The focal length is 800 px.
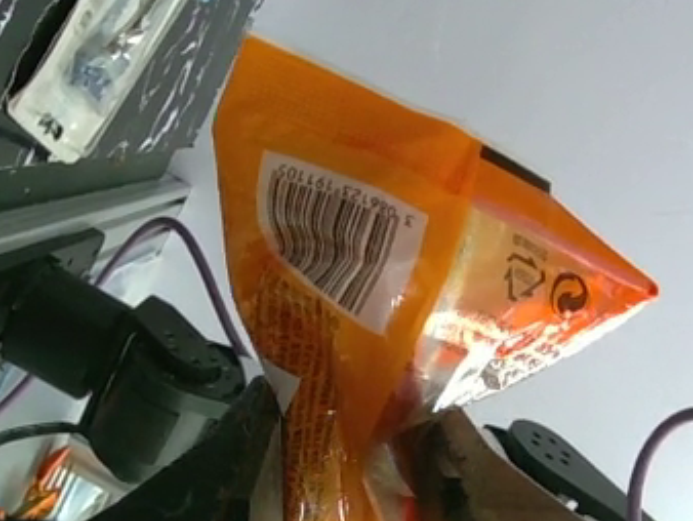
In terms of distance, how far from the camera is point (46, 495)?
28.50 inches

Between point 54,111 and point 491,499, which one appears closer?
point 491,499

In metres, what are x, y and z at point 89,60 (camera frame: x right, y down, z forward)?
(-0.126, -0.098, 0.399)

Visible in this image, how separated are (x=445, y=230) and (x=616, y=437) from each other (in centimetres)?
72.1

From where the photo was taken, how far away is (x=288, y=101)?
0.112 m

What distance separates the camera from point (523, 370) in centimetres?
12.0

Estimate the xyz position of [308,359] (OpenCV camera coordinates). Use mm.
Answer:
(-6, 15, 120)

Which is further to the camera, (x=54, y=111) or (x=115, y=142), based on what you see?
(x=115, y=142)

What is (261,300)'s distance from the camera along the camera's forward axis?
0.121 m

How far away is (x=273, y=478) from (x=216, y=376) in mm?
344

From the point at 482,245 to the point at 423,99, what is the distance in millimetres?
624

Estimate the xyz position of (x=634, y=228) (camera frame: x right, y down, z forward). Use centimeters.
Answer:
(26.2, -2.9, 72.1)

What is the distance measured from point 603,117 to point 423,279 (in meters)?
0.644

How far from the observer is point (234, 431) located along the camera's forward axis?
0.110 m

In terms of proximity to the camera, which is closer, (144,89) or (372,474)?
(372,474)

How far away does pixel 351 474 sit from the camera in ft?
0.406

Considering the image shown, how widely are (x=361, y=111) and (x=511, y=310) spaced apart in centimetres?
3.6

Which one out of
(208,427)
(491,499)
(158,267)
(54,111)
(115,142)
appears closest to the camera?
(491,499)

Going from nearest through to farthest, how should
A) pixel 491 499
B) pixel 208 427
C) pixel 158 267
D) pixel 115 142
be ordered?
pixel 491 499, pixel 208 427, pixel 115 142, pixel 158 267

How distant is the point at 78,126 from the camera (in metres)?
0.437

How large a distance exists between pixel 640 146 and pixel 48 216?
0.497 metres

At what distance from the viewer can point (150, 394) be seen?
0.419 metres

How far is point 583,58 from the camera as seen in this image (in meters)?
0.697
